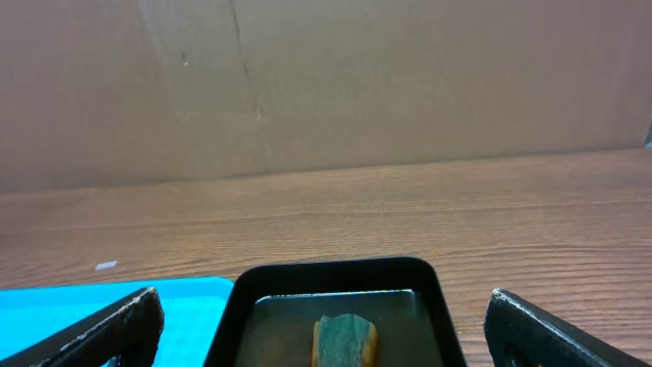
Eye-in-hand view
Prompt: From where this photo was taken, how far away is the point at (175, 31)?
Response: About 21.6 in from the camera.

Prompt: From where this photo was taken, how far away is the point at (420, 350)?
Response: About 11.0 in from the camera.

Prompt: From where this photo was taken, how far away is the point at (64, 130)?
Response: About 25.7 in from the camera.

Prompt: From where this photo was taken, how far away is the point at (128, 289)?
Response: About 14.8 in from the camera.

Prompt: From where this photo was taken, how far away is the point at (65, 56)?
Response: About 22.9 in from the camera.

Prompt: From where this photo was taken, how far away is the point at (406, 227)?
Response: About 17.6 in from the camera.

